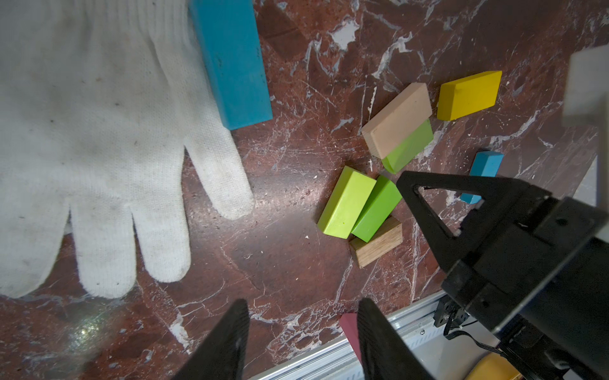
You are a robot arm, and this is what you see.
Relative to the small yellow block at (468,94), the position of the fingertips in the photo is lower.
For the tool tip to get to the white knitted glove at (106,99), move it 10.2 centimeters left, 7.7 centimeters up and 5.6 centimeters forward.
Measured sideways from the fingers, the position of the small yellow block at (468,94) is 15.1 centimeters right.
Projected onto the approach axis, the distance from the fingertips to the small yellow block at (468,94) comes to 14.8 centimeters.
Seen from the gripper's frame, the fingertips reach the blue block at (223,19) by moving 4.0 centimeters left, 11.1 centimeters up and 7.0 centimeters forward.
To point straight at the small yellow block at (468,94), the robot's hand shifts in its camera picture up.
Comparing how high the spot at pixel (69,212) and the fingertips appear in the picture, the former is higher.
